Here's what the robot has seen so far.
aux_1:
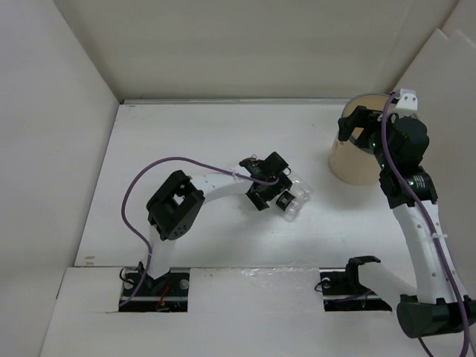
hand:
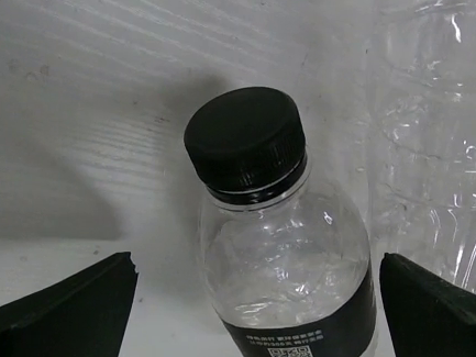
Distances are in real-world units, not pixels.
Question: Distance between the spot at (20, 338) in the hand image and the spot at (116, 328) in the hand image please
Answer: 5.3cm

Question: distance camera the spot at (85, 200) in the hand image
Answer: 14.7cm

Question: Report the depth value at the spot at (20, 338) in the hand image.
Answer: 8.5cm

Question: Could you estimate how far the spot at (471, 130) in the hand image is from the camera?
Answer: 20.1cm

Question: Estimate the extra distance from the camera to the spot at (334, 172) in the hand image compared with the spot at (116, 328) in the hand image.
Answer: 4.7cm

